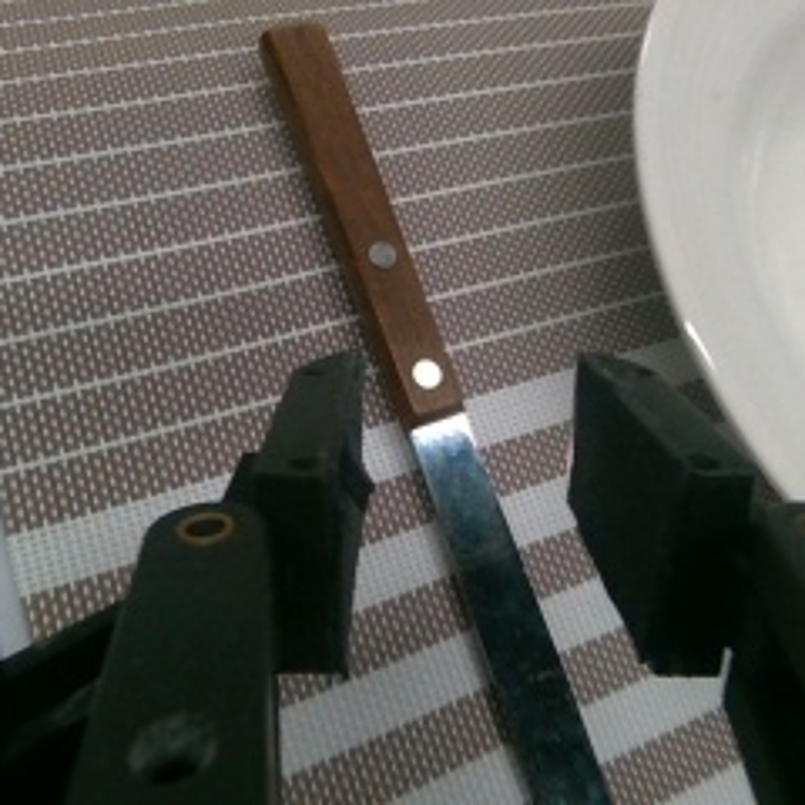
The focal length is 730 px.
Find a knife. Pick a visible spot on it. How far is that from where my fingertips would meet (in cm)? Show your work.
Where the fingertips would meet: at (461, 415), depth ≈ 11.2 cm
Knife: at (545, 732), depth ≈ 14.2 cm
Ahead = object depth - fingertip depth = 14.2 - 11.2 = 3.0 cm
Right of the fingertips ≈ 1.9 cm
Down from the fingertips ≈ 6.3 cm
Straight-line distance = √(ahead² + right² + down²) = √(3.0² + 1.9² + 6.3²) = 7.2 cm
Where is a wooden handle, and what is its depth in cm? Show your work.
Position in the image: (300, 58)
Edge pixels: (331, 233), (390, 211)
Size in pixels = √((390 - 331)² + (233 - 211)²) = 63 px
Physical size ≈ 1.4 cm
Distance = focal length × physical size / size in pixels = 730 × 1.4 / 63 = 16.2 cm
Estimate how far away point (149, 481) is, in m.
0.142
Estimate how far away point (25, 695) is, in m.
0.064
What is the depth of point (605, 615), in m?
0.154
